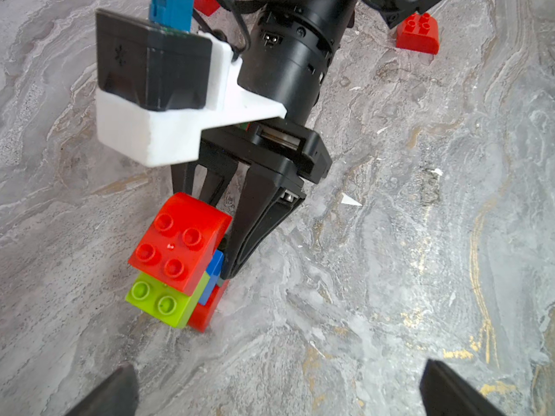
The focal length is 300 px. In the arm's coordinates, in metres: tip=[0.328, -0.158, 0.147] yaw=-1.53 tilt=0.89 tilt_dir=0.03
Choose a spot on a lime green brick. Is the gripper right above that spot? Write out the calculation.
Lime green brick: pixel (157, 298)
Going straight down, the gripper lands at: (278, 360)
Offset right in the image ≈ -0.061 m
Offset up in the image ≈ 0.030 m
Image right, in the arm's axes = (cos(yaw), sin(yaw)) = (cos(-1.53), sin(-1.53)) = (0.041, -0.999)
Image up, in the arm's axes = (-sin(yaw), cos(yaw)) = (0.999, 0.041)
Move = offset right * image right + offset up * image up = -0.061 * (0.041, -0.999) + 0.030 * (0.999, 0.041) = (0.027, 0.062) m
Goal = tip + move = (0.328, -0.158) + (0.027, 0.062) = (0.355, -0.096) m
Length of the move = sqrt(0.027^2 + 0.062^2) = 0.068 m
Lined up (within 0.02 m)? 0.068 >= 0.02, so no
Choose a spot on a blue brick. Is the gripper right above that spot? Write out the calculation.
Blue brick: pixel (171, 6)
Going straight down, the gripper lands at: (278, 360)
Offset right in the image ≈ -0.039 m
Offset up in the image ≈ 0.116 m
Image right, in the arm's axes = (cos(yaw), sin(yaw)) = (cos(-1.53), sin(-1.53)) = (0.041, -0.999)
Image up, in the arm's axes = (-sin(yaw), cos(yaw)) = (0.999, 0.041)
Move = offset right * image right + offset up * image up = -0.039 * (0.041, -0.999) + 0.116 * (0.999, 0.041) = (0.114, 0.044) m
Goal = tip + move = (0.328, -0.158) + (0.114, 0.044) = (0.442, -0.114) m
Length of the move = sqrt(0.114^2 + 0.044^2) = 0.122 m
Lined up (within 0.02 m)? 0.122 >= 0.02, so no
